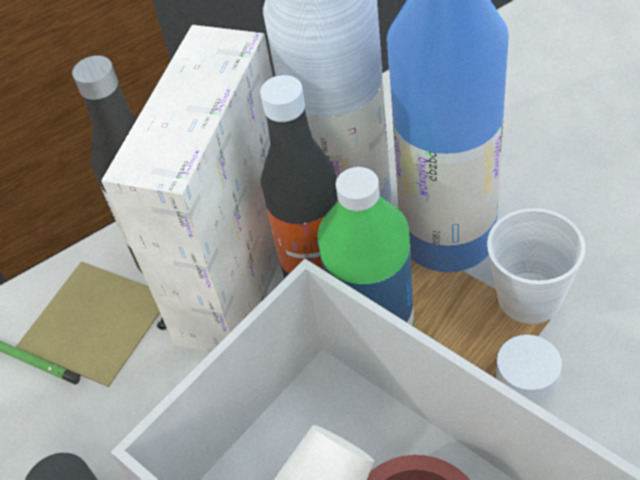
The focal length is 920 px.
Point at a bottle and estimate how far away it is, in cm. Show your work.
Location: (368, 244)
Edges: (320, 250), (409, 245)
Size in the image = √((409 − 320)² + (250 − 245)²) = 89 px
True size ≈ 6.6 cm
Depth = focal length × true size ÷ size in the image = 920 × 6.6 ÷ 89 = 68.2 cm
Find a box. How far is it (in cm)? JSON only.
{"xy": [201, 187], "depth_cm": 65.2}
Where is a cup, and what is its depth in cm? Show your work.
Location: (535, 258)
Edges: (504, 311), (552, 211)
Size in the image = √((552 − 504)² + (311 − 211)²) = 111 px
True size ≈ 9.3 cm
Depth = focal length × true size ÷ size in the image = 920 × 9.3 ÷ 111 = 77.1 cm
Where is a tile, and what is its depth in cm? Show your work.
Location: (92, 323)
Edges: (62, 367), (123, 277)
Size in the image = √((123 − 62)² + (367 − 277)²) = 109 px
True size ≈ 10.2 cm
Depth = focal length × true size ÷ size in the image = 920 × 10.2 ÷ 109 = 86.1 cm
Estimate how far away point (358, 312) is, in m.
0.68
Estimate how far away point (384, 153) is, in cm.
81.6
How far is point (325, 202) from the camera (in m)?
0.72
